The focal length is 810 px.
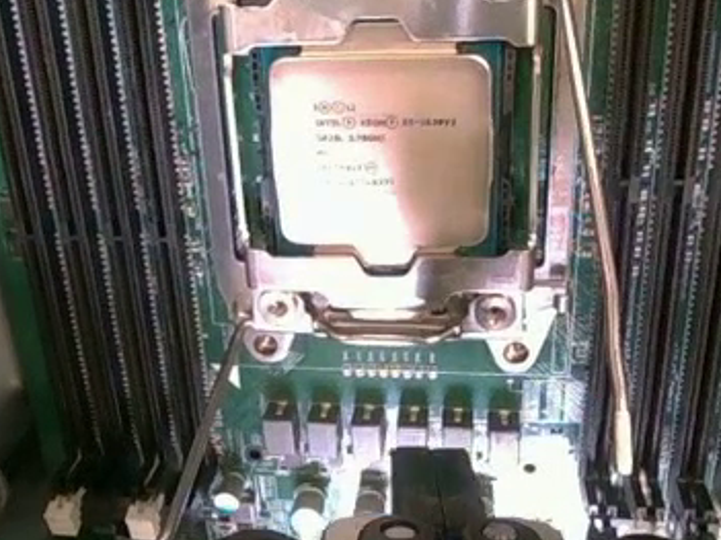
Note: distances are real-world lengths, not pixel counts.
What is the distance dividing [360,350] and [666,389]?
0.219 feet

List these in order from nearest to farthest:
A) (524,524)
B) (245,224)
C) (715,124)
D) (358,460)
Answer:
(524,524), (715,124), (245,224), (358,460)

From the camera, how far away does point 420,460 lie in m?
0.146

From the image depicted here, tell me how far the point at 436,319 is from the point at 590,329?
3.3 centimetres

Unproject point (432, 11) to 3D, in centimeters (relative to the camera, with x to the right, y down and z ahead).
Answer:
(1.3, -4.7, 14.4)

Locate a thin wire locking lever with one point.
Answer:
(602,237)

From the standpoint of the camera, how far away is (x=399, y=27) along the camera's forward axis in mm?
146

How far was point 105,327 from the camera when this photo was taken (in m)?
0.187

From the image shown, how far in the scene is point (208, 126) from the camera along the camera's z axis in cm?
16.3

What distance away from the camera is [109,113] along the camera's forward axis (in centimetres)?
16.3

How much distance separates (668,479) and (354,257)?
8.8cm

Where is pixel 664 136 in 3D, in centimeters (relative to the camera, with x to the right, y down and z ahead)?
(5.7, -2.5, 15.2)

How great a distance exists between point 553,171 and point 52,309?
11.6 cm

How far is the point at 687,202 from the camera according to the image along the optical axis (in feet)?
0.511

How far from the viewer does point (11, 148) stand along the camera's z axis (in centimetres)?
17.0

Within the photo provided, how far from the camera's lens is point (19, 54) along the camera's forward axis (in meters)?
0.161

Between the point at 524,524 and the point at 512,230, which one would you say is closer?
the point at 524,524

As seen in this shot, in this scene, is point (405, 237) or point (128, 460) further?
point (128, 460)
